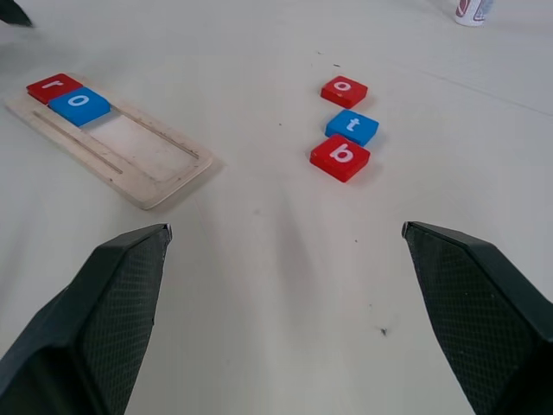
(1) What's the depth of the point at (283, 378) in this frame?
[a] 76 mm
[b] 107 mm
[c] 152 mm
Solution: [c]
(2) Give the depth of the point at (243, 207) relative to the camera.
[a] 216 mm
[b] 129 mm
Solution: [a]
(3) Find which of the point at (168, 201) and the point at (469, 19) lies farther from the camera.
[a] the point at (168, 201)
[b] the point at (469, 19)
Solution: [b]
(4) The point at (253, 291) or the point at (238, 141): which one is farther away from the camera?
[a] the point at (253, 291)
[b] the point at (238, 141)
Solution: [b]
